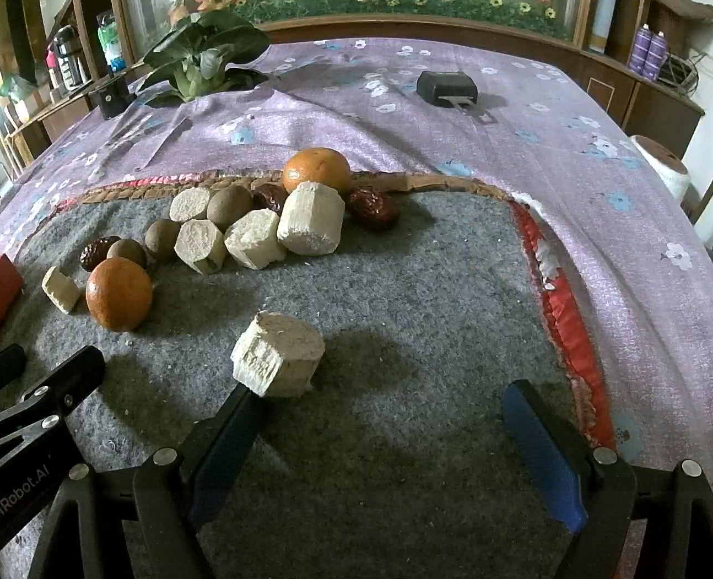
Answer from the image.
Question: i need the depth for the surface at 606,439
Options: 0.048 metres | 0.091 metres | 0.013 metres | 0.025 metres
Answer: 0.091 metres

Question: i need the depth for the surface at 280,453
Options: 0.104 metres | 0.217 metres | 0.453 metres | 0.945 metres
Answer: 0.104 metres

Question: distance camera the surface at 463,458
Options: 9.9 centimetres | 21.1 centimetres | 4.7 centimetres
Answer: 9.9 centimetres

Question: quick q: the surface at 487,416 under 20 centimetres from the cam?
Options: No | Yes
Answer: Yes

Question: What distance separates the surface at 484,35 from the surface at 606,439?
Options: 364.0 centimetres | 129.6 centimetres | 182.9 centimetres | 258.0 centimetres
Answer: 129.6 centimetres

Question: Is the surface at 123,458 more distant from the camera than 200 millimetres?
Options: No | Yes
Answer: No

